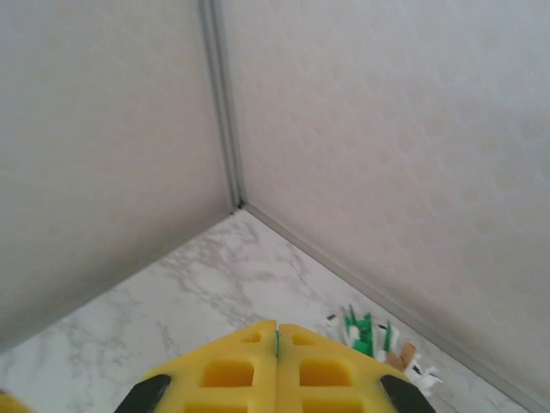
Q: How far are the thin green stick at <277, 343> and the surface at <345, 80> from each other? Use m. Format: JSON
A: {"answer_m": 0.475}
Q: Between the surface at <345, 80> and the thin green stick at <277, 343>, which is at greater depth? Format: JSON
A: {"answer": "surface at <345, 80>"}
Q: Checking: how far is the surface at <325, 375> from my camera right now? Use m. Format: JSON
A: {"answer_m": 0.072}
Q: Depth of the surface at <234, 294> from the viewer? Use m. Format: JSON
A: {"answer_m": 0.689}
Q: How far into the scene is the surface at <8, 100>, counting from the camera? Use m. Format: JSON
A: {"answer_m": 0.501}
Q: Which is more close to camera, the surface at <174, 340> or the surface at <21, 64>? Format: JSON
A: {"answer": "surface at <21, 64>"}
